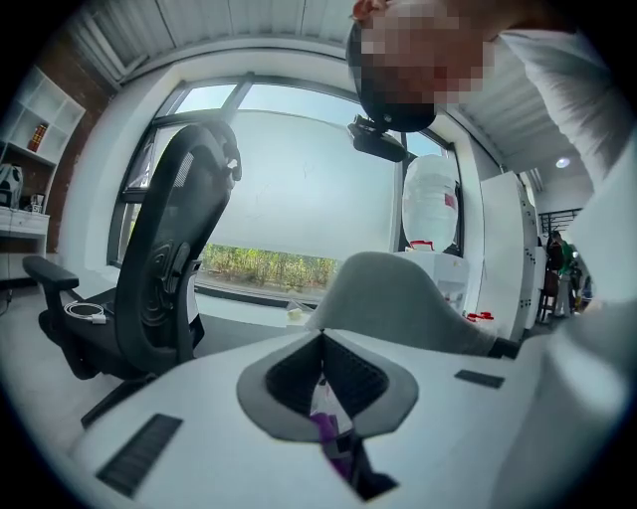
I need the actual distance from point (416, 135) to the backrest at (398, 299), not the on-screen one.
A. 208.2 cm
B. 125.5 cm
A. 208.2 cm
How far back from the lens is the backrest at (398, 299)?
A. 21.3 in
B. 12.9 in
B. 12.9 in
